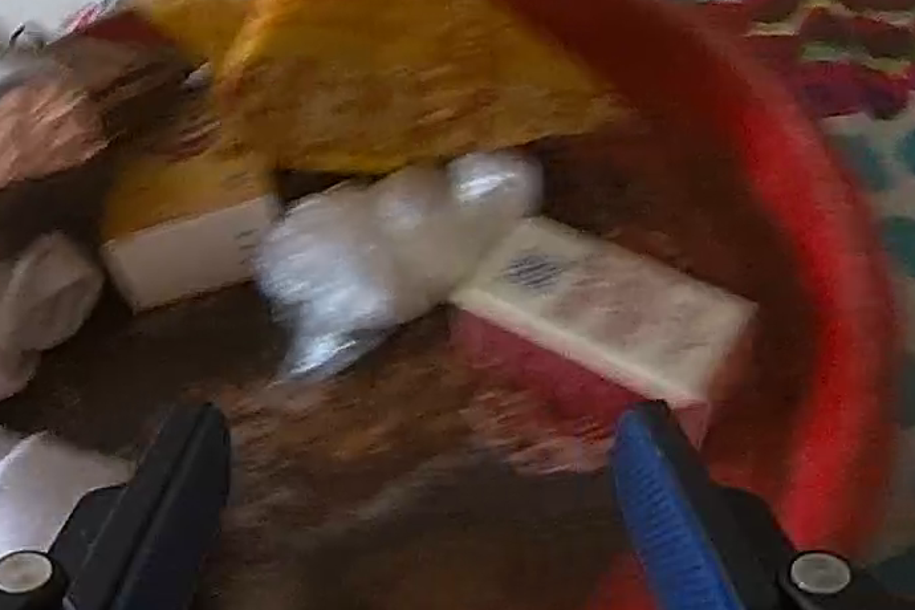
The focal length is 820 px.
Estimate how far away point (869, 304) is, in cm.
15.1
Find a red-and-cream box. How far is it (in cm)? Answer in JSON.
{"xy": [584, 321], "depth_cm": 17.3}
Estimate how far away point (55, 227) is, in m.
0.22
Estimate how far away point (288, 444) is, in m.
0.20
